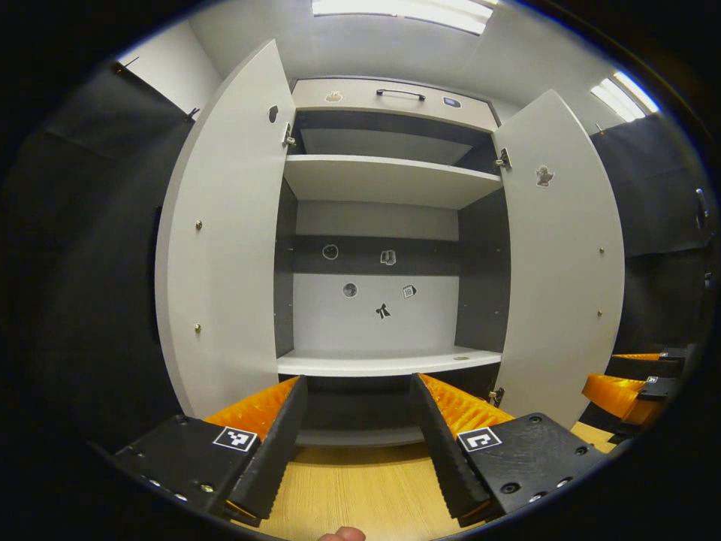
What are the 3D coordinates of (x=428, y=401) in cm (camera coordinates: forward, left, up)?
(10.8, -3.6, -8.0)

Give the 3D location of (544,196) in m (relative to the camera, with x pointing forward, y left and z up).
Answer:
(0.303, -0.314, 0.145)

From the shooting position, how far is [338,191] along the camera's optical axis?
0.552m

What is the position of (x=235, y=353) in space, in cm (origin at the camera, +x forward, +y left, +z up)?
(23.3, 14.4, -10.7)

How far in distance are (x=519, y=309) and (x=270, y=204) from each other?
497mm

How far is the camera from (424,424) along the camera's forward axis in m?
0.101

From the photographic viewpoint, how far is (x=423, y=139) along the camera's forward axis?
50.5 cm

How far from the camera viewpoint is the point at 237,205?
23.6 centimetres

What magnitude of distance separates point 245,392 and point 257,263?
20.1 cm

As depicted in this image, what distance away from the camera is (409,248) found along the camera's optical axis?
2.140ft

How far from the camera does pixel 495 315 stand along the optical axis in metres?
0.476

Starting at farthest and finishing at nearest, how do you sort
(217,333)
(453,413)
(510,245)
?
(510,245) → (217,333) → (453,413)

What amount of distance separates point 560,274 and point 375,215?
0.486 metres

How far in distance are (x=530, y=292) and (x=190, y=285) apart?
0.490 meters

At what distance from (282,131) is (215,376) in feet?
1.388

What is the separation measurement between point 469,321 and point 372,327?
0.886 ft

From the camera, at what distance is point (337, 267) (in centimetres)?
64.1

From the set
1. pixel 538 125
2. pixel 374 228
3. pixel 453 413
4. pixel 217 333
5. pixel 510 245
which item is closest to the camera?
pixel 453 413

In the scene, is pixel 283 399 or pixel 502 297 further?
pixel 502 297

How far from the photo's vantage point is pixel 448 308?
26.08 inches

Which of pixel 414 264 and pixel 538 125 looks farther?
pixel 414 264

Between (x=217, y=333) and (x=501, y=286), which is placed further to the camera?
(x=501, y=286)

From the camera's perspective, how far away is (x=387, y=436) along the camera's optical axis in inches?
16.24
